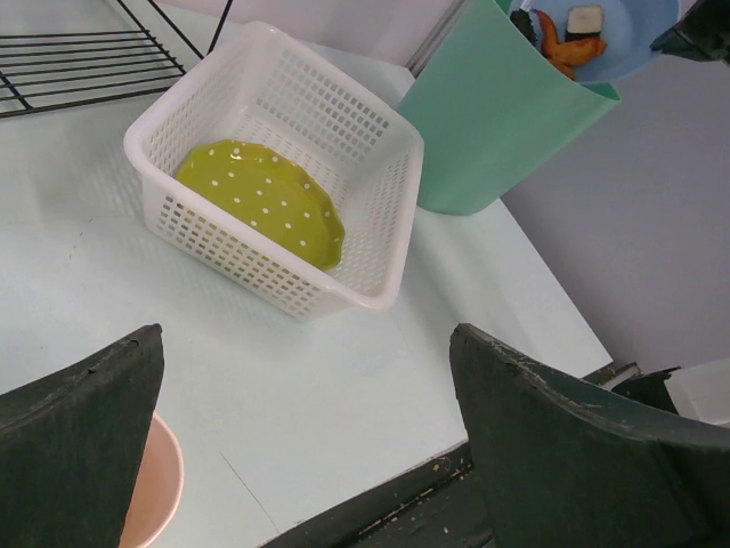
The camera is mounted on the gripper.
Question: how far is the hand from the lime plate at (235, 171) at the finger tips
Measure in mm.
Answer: 436

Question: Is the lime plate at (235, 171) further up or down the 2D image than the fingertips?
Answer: up

